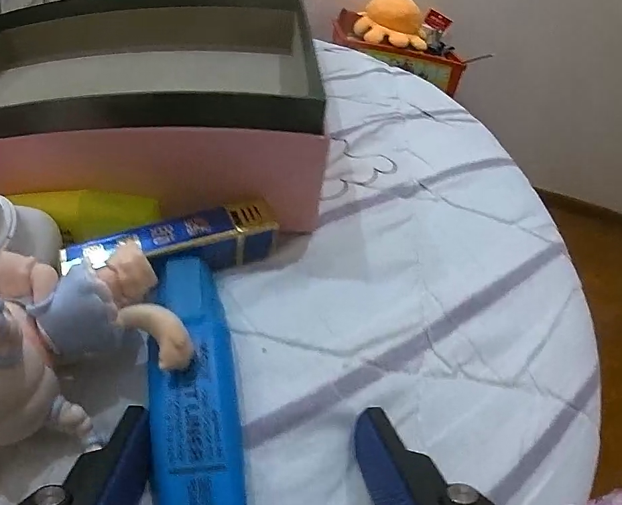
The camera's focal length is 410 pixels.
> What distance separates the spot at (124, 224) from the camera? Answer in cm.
Approximately 14.4 cm.
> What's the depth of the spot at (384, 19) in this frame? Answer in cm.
Approximately 91.6 cm.
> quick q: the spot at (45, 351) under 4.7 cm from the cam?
No.
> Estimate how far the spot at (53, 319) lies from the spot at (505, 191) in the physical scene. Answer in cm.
Approximately 23.2 cm.
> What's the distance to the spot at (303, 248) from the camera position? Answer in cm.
Approximately 16.5 cm.
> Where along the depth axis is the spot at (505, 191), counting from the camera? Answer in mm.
Approximately 225 mm.
